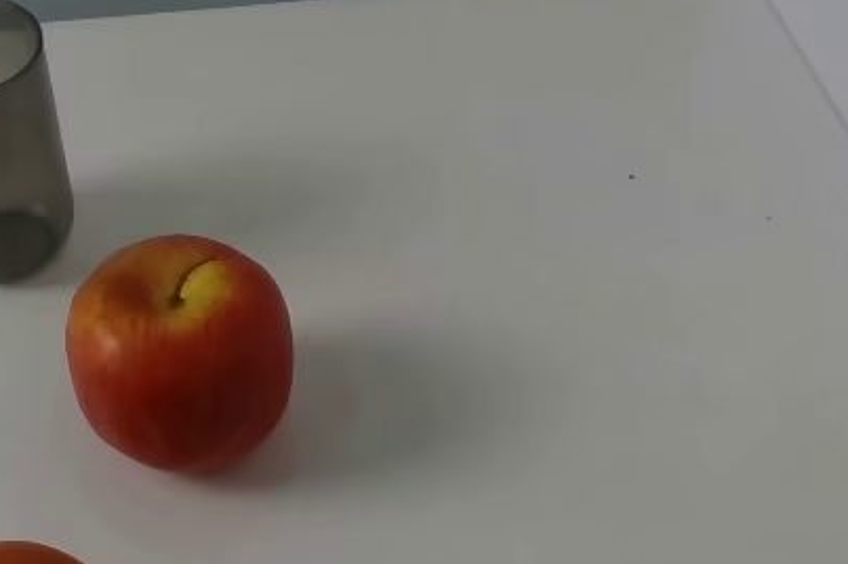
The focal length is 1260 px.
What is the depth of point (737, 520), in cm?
43.2
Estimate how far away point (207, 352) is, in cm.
40.5
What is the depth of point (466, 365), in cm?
48.2
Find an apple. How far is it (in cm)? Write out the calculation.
Location: (179, 341)
Endpoints: (178, 236), (178, 470)
Apparent size = 470 − 236 = 234 px
Actual size ≈ 8.0 cm
Depth = focal length × actual size ÷ apparent size = 1260 × 8.0 ÷ 234 = 43.1 cm
